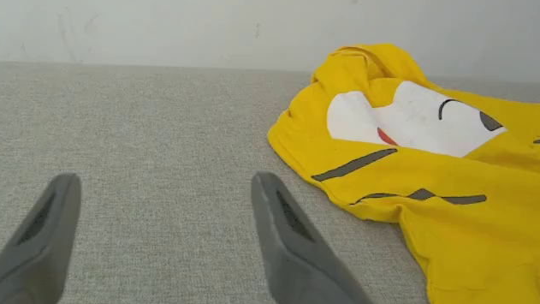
pixel (466, 254) z-depth (centimeters) = 23.4
depth reading for the garment at (509, 213) (centimeters) = 26.0
pixel (62, 98) camera depth (centimeters) = 32.1
distance from camera to pixel (310, 89) (centimeters) = 33.2
